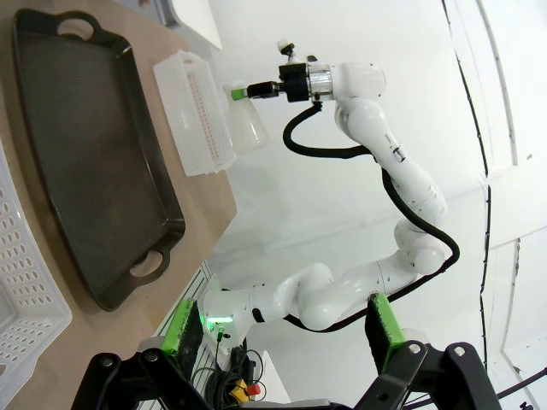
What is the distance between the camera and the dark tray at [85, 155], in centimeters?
Approximately 36 centimeters.
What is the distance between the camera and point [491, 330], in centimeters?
Approximately 181 centimeters.
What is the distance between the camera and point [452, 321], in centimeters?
Approximately 181 centimeters.
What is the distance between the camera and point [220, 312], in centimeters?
Approximately 90 centimeters.
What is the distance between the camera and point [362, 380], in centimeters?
Approximately 203 centimeters.
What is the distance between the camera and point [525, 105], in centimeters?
Approximately 128 centimeters.
